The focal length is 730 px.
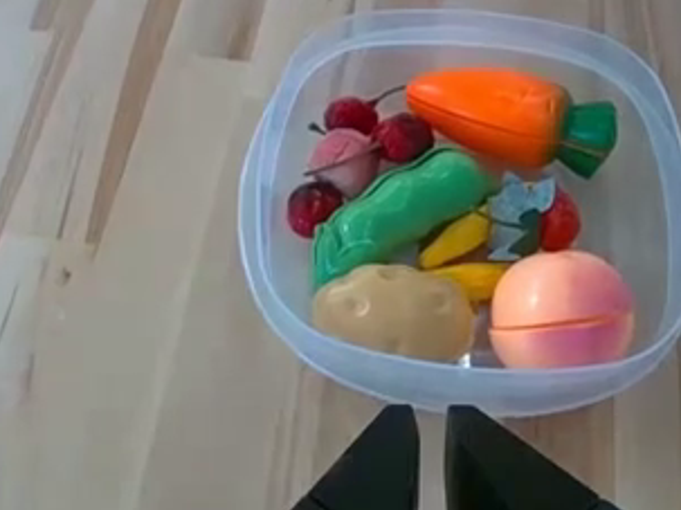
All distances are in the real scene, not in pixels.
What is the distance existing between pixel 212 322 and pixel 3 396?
3.39 inches

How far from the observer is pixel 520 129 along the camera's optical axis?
304 mm

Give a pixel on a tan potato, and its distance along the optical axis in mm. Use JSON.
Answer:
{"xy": [394, 311], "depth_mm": 270}

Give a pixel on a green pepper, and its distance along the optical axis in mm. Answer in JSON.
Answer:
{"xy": [394, 216], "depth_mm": 291}

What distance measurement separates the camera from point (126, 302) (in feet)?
1.020

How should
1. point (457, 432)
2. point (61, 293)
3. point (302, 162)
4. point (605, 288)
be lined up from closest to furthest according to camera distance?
point (457, 432) < point (605, 288) < point (61, 293) < point (302, 162)

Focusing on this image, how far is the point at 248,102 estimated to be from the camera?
36.5cm

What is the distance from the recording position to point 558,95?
12.15 inches

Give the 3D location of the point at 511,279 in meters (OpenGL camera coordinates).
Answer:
(0.065, -0.010, -0.276)

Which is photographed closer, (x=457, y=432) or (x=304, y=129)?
(x=457, y=432)

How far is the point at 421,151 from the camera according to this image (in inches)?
12.51

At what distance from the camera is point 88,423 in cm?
28.4

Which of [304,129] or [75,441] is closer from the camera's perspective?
[75,441]

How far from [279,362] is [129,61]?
18.1 cm

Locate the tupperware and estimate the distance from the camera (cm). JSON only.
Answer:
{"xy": [468, 198], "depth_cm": 30.0}

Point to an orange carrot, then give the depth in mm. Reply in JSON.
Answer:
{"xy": [495, 115], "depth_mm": 308}

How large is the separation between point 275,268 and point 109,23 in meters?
0.172

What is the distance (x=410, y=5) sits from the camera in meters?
0.399

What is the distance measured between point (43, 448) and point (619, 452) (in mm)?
224

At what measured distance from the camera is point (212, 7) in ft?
1.305

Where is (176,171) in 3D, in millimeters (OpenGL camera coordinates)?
(-75, 38, -344)
